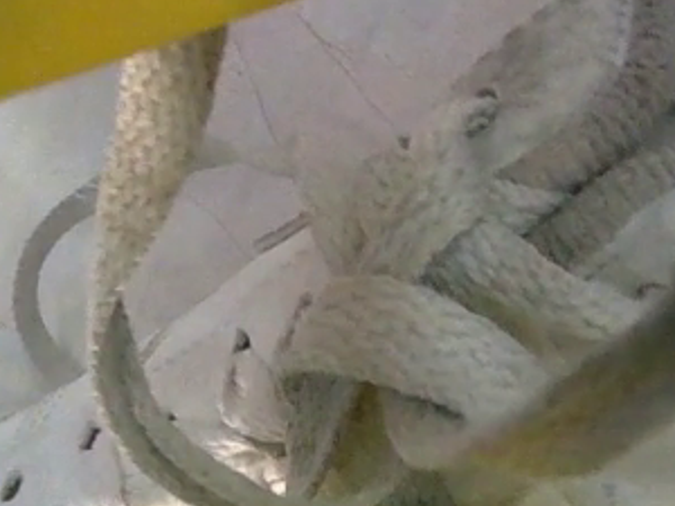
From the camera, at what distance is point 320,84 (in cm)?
20.7

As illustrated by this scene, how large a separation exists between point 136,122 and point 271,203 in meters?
0.14

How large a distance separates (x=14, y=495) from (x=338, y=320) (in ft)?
0.19

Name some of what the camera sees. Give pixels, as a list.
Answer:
- white laces [426, 318]

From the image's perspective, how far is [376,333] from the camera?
7.4 centimetres

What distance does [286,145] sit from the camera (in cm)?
20.4

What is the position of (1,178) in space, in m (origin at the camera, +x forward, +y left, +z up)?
(0.225, 0.083, 0.019)

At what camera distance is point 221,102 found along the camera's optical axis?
8.41 inches

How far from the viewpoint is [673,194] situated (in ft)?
0.24

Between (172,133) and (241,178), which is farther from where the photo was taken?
(241,178)

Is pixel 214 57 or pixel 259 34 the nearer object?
pixel 214 57

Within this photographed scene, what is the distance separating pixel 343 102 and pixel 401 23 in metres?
0.02

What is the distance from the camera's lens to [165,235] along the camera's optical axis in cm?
20.6

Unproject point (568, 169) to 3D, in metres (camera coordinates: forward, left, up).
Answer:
(0.077, -0.020, 0.007)

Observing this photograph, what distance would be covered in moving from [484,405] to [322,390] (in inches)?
0.72

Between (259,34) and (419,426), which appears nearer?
(419,426)

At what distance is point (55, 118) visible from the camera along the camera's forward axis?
0.741 feet

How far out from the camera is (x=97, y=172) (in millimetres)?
217
